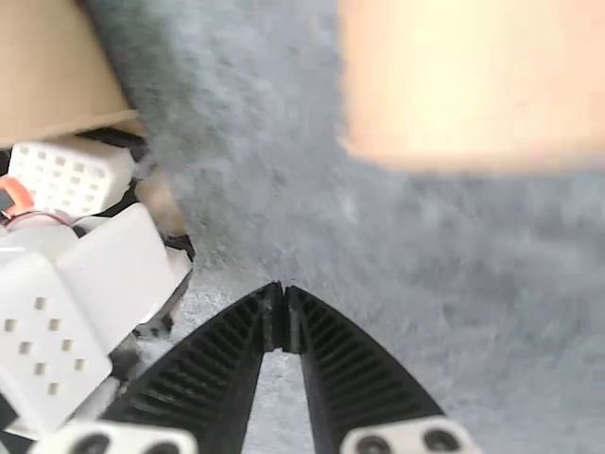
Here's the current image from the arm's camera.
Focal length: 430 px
- Give the depth of the spot at (318,61) relative to the camera. Measure in centimetres.
= 14.7
- I'd like the distance from the camera to the spot at (341,201). Measure in centimetres.
= 17.1
- Distance of the spot at (164,103) from the lens in centimetres?
= 17.4
